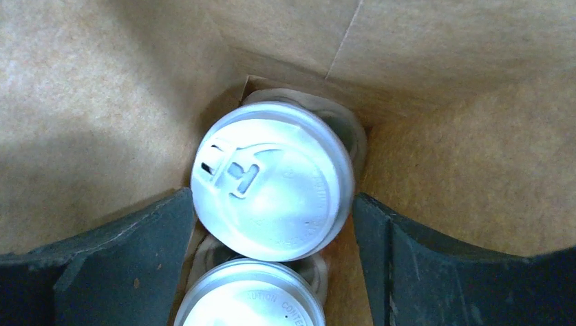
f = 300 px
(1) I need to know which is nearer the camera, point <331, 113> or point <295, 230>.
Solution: Point <295, 230>
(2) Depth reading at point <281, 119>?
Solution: 12.9 cm
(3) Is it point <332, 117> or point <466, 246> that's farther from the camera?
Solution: Point <332, 117>
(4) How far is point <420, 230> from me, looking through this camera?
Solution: 9.3 cm
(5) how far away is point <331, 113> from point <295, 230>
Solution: 8.2 cm
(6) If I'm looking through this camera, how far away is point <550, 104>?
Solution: 8.8 cm
